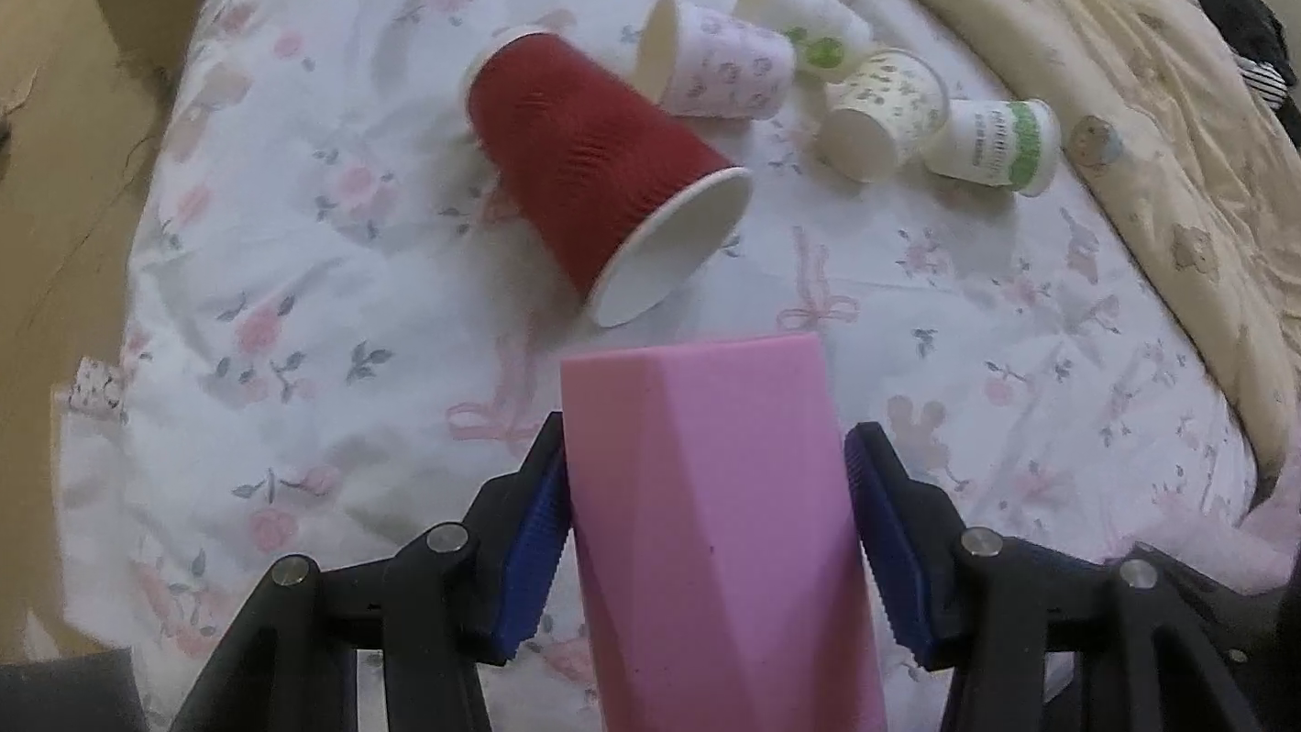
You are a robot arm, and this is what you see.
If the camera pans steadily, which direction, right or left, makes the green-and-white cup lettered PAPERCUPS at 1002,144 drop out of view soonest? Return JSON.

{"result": "left"}

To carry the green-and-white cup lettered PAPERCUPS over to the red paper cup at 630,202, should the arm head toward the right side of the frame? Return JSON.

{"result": "no"}

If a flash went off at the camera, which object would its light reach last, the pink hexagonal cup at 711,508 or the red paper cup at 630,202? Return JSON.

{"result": "the red paper cup"}

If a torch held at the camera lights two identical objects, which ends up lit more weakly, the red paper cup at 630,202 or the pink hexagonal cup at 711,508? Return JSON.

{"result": "the red paper cup"}

